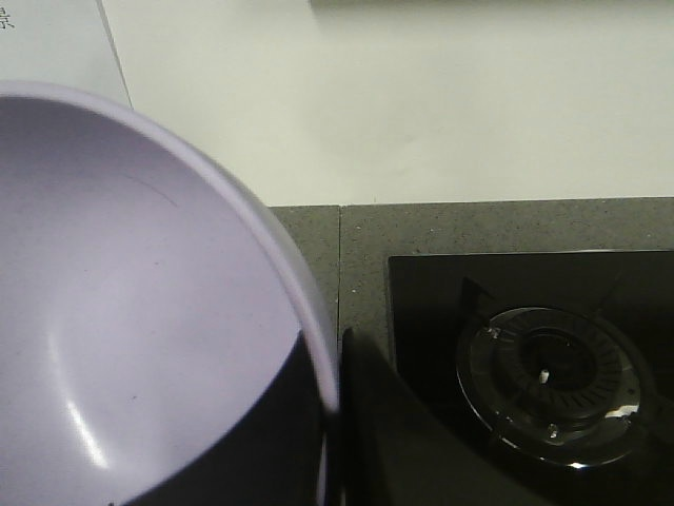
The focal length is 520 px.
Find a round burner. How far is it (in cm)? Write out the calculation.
Pixel: (549, 376)
Edge pixels: (461, 386), (639, 386)
Span in the image = 639 - 461 = 178 px
True span ≈ 15.3 cm
Distance from the camera = focal length · true span / span in the image = 520 · 15.3 / 178 = 44.7 cm
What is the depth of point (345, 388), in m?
0.10
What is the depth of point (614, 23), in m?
0.54
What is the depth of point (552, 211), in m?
0.66
